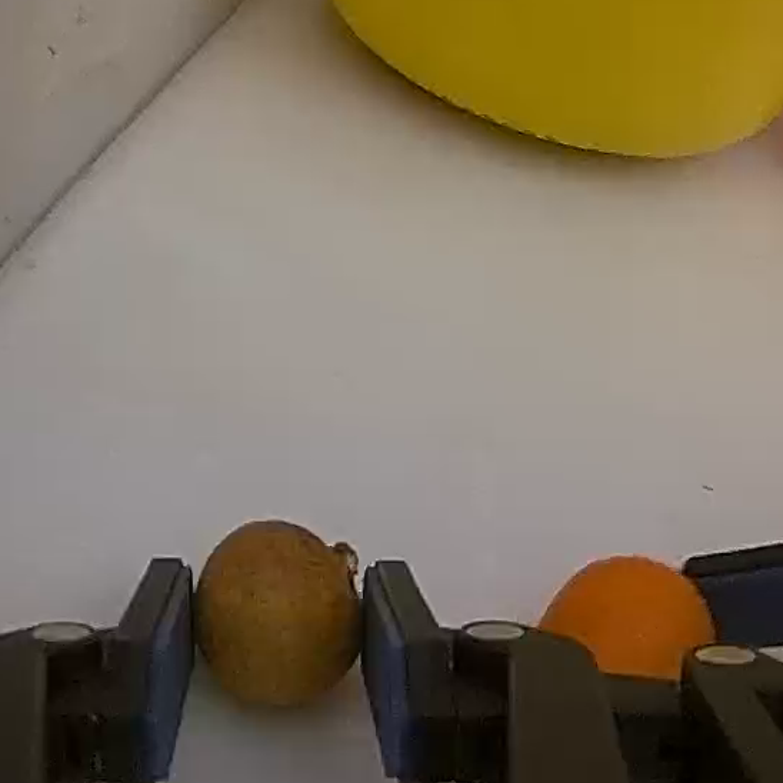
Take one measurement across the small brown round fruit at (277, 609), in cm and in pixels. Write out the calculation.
Physical span ~ 2.9 cm
Edge pixels: (277, 520), (277, 710)
Span in pixels = 710 - 520 = 190 px
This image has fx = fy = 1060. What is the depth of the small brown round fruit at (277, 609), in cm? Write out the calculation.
Depth = focal length * physical span / span in pixels = 1060 * 2.9 / 190 = 16.2 cm
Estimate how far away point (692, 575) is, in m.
0.163
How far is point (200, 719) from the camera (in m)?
0.155
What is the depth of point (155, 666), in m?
0.116
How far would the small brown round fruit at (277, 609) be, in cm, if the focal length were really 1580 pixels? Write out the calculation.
Depth = focal length * physical span / span in pixels = 1580 * 2.9 / 190 = 24.1 cm
